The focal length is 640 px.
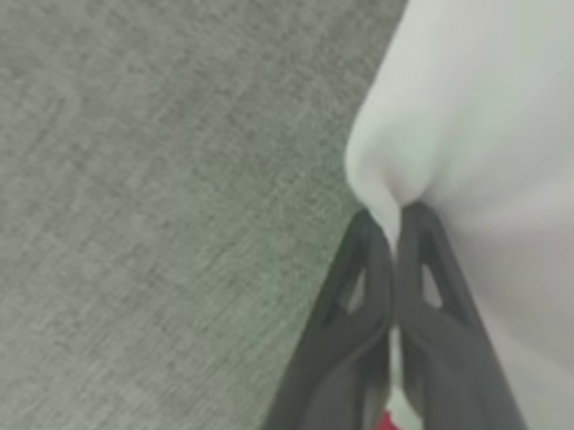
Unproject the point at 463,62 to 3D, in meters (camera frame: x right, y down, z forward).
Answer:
(0.024, -0.021, 0.084)

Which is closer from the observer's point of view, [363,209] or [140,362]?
[363,209]

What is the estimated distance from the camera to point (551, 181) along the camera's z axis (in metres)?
0.088

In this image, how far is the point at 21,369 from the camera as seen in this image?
129mm

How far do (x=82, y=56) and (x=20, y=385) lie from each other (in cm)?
6.6

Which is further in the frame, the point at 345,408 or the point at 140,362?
the point at 140,362

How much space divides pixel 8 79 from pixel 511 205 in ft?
0.254

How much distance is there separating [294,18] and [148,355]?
6.5cm

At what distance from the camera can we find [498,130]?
0.087 m

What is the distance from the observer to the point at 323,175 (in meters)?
0.095

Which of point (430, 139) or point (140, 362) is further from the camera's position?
point (140, 362)

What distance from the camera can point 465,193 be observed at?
9.1 cm

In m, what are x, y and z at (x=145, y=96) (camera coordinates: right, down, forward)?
(-0.020, -0.017, 0.098)

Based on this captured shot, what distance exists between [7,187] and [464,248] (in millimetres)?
73

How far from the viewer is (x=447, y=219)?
93 millimetres

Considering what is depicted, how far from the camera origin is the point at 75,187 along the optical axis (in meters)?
0.108

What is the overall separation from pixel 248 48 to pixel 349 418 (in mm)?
51

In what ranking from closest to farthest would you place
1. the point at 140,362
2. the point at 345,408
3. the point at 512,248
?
the point at 345,408 → the point at 512,248 → the point at 140,362

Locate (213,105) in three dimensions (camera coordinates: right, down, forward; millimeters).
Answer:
(-10, -16, 95)

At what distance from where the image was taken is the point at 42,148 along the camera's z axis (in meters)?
0.107

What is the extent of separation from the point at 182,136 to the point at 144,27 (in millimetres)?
16

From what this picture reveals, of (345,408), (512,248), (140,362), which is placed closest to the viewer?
(345,408)

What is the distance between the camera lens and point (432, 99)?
0.086 meters
